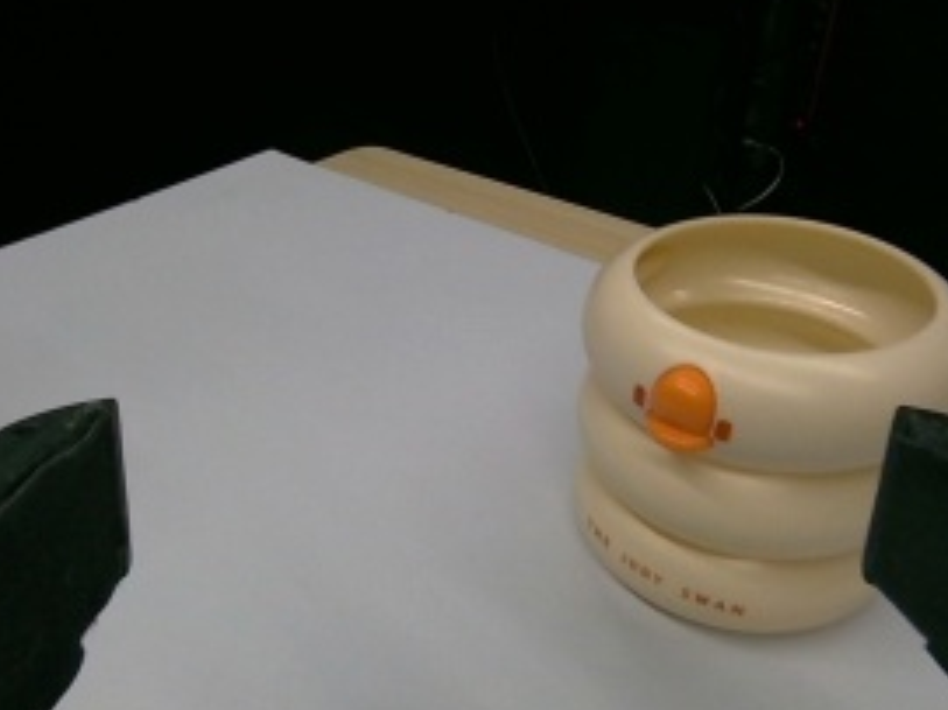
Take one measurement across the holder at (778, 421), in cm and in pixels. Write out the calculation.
Actual size ≈ 12.6 cm
Edges: (761, 629), (792, 218)
Apparent size = √((792 − 761)² + (629 − 218)²) = 412 px
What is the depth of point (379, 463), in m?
0.31
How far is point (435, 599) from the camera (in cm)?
25.0
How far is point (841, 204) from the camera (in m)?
1.54
